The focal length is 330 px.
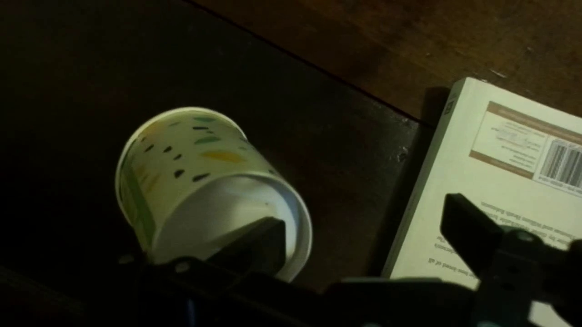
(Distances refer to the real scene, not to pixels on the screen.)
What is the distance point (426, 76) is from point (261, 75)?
12.2 centimetres

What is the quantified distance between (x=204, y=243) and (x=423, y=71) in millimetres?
202

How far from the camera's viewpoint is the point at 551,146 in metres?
0.222

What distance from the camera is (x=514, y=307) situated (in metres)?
0.075

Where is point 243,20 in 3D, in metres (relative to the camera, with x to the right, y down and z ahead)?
(-0.036, -0.104, 0.238)

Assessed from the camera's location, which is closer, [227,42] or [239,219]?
[239,219]

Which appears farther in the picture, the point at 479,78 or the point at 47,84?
the point at 479,78

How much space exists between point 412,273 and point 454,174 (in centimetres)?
7.2

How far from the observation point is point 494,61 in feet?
0.838

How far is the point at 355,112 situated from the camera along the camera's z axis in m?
0.242

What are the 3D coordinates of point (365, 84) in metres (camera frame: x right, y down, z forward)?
(0.053, -0.060, 0.244)

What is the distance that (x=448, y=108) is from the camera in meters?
0.234

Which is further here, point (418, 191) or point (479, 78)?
point (479, 78)

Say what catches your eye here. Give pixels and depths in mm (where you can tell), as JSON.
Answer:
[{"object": "white book", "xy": [509, 182], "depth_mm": 223}, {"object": "cup", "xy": [199, 173]}]

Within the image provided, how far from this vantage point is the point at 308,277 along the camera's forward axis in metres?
0.088

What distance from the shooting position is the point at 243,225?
0.465ft

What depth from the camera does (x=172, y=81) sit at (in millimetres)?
235
